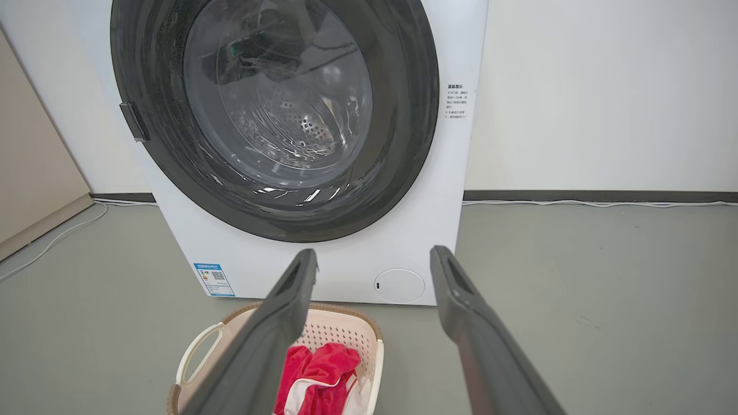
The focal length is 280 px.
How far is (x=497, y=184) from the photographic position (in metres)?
1.118

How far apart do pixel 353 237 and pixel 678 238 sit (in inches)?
41.10

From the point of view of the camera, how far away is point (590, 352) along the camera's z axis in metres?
0.564

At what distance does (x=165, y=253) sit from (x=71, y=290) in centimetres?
28.2

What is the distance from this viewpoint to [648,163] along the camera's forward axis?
3.235 feet

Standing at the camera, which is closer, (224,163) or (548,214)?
(224,163)

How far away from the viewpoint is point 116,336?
69.8 cm

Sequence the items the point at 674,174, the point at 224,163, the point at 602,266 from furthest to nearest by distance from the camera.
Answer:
the point at 674,174 → the point at 602,266 → the point at 224,163

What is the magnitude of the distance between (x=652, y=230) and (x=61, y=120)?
2.346m

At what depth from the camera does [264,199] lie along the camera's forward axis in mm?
547

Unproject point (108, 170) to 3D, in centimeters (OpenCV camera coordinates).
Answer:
(-122.9, -27.8, 129.3)

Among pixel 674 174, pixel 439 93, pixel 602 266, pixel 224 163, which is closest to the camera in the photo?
pixel 439 93

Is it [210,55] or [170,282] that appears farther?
[170,282]

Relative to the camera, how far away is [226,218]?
565 millimetres

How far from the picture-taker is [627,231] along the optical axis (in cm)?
90.7

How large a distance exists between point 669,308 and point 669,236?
38.2 cm

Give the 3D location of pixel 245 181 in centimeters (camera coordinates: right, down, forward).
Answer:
(-23.9, -9.2, 54.3)

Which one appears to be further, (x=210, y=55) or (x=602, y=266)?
(x=602, y=266)

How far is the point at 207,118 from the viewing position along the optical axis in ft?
1.676

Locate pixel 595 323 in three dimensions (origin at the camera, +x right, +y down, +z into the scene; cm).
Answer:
(50.5, 21.0, 62.3)

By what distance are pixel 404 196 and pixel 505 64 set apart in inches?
26.95

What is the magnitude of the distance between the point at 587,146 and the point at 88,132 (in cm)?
202.0

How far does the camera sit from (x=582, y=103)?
0.915 m
